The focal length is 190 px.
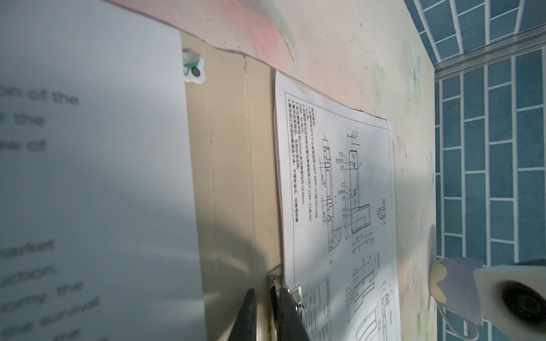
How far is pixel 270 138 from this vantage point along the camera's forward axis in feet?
0.36

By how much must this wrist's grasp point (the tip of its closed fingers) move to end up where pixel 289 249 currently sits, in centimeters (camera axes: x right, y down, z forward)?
(1.4, -1.5, 1.9)

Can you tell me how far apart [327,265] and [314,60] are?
0.14 m

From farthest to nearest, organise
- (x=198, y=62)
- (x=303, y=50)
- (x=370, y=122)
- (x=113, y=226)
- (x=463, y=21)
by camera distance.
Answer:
(x=463, y=21) > (x=370, y=122) > (x=303, y=50) > (x=198, y=62) > (x=113, y=226)

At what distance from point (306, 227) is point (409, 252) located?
0.30 metres

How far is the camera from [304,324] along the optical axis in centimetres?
12.3

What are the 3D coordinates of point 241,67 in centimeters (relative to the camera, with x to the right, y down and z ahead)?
(-1.3, -5.6, 9.8)

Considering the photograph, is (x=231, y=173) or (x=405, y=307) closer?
(x=231, y=173)

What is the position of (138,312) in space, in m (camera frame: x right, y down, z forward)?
(-0.045, 0.041, 0.066)

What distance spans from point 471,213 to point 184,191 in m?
0.71

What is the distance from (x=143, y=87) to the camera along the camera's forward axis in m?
0.07

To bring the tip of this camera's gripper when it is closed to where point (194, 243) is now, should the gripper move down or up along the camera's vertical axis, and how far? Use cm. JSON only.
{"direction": "up", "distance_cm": 2.8}

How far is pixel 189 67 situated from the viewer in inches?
3.14

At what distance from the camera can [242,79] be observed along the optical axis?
9.8 centimetres

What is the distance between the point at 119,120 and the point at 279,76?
0.284ft

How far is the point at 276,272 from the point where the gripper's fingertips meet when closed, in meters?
0.01

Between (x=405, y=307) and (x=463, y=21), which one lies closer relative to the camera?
(x=405, y=307)

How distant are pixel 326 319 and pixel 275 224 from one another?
88 millimetres

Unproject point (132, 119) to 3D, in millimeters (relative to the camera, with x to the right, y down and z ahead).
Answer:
(-47, -21, 66)

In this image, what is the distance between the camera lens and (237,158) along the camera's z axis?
9.4cm

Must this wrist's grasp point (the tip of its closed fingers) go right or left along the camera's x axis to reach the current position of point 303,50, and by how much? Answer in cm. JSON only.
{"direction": "right", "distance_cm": 2.7}

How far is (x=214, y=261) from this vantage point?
0.278 feet

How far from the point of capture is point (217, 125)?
3.45 inches

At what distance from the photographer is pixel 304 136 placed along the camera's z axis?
0.420 feet

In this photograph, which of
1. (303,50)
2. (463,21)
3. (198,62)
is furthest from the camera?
(463,21)

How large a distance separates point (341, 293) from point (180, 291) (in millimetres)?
134
